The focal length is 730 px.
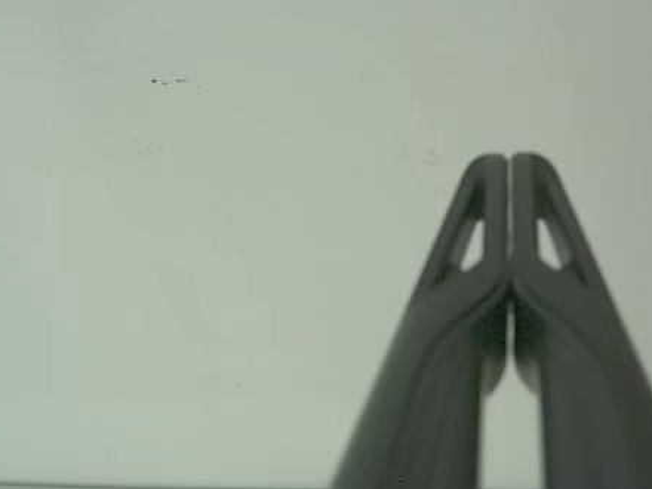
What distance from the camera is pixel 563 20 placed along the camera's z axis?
51.8 centimetres

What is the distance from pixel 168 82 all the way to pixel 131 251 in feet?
0.59

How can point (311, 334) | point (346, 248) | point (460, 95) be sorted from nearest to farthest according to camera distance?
point (460, 95)
point (346, 248)
point (311, 334)

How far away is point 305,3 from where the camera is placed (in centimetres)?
56.2

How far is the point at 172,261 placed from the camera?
2.401 ft

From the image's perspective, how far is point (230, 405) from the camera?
0.83 meters

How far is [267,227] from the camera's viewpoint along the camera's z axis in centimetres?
68.9

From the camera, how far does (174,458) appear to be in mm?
900

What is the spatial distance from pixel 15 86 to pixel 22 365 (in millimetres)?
311

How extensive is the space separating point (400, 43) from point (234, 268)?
27.7 centimetres

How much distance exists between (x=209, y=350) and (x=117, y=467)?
0.22 meters

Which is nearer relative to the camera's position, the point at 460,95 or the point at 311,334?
the point at 460,95

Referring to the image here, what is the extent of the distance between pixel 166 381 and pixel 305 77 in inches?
14.94

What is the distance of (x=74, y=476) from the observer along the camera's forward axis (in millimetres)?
936

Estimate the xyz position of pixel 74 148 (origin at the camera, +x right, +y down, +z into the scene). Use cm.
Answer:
(-21.2, -8.6, 68.4)

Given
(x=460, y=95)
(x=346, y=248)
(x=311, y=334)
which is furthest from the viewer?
(x=311, y=334)

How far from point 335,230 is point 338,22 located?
197 millimetres

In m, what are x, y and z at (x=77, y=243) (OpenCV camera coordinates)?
(-0.222, -0.005, 0.741)

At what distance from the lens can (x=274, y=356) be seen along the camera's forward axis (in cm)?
78.3

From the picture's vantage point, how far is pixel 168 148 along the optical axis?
665mm

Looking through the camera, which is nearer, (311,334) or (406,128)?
(406,128)

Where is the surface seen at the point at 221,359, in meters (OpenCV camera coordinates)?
(-0.099, 0.112, 0.795)

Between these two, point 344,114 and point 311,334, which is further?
point 311,334
